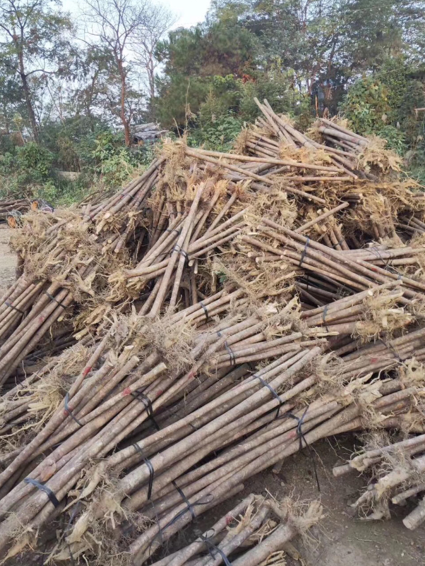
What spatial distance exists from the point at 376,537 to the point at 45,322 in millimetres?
3635

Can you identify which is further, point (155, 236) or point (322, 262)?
point (155, 236)

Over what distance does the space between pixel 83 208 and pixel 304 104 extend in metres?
11.8

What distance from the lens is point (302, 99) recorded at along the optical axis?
15.8m

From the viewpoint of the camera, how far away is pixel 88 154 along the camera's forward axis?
16866mm

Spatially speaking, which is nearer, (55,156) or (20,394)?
(20,394)

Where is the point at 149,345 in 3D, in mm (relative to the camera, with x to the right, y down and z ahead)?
(-475, 476, 3248)

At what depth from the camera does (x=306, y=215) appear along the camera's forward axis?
16.7 feet

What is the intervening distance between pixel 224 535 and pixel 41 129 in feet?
65.6

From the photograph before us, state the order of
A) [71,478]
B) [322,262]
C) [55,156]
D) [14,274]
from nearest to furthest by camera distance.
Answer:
[71,478]
[322,262]
[14,274]
[55,156]

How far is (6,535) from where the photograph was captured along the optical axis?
2.51m

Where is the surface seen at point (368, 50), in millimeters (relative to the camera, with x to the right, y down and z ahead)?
(7259, -10792, 20272)

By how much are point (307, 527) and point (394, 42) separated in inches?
883

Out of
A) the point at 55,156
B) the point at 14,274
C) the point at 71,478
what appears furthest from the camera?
the point at 55,156

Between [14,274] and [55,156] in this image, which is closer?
[14,274]

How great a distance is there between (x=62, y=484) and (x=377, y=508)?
7.16ft

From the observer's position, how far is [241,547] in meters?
2.82

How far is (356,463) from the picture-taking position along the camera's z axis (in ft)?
10.1

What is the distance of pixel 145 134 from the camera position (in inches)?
714

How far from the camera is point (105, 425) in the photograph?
3.07m

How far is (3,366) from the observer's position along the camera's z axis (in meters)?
4.43

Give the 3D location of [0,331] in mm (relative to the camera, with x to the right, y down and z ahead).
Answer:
(-2299, 533, 4655)

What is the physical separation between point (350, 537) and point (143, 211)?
166 inches
